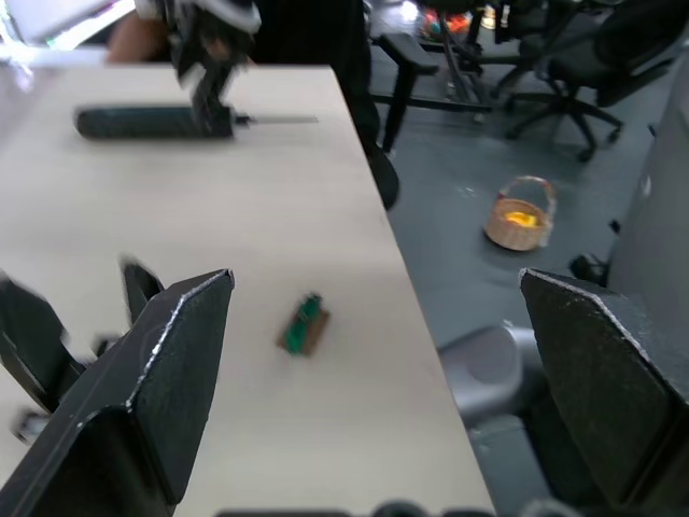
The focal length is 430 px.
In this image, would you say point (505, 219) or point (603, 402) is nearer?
point (603, 402)

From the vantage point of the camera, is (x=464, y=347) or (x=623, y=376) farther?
(x=464, y=347)

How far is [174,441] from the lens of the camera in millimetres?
66

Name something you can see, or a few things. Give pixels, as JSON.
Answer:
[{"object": "wicker basket", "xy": [520, 214]}]

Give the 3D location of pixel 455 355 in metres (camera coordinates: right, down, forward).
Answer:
(0.120, 0.105, 0.457)

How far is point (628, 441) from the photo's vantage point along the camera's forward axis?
0.06 meters

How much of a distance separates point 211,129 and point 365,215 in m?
0.20

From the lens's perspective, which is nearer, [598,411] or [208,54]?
[598,411]

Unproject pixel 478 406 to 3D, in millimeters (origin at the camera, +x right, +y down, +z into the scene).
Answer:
(134, 149, 423)

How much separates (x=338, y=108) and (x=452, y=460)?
0.44 metres

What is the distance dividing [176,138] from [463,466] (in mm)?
419

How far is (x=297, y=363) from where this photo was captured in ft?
0.93

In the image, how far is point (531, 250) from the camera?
137.9cm

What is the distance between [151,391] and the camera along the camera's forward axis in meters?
0.06

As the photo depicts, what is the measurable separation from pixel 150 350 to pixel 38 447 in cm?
1.7

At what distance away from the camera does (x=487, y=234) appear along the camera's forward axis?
141.9 centimetres

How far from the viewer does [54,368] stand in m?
0.17

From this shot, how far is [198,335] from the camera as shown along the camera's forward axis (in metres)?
0.08
